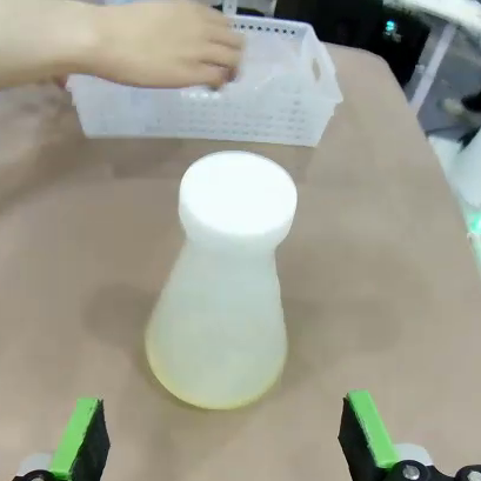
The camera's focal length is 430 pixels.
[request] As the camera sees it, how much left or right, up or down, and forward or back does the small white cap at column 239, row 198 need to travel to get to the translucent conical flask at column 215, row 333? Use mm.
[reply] left: 11, then down: 63, then forward: 47
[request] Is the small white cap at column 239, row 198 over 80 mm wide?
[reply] No
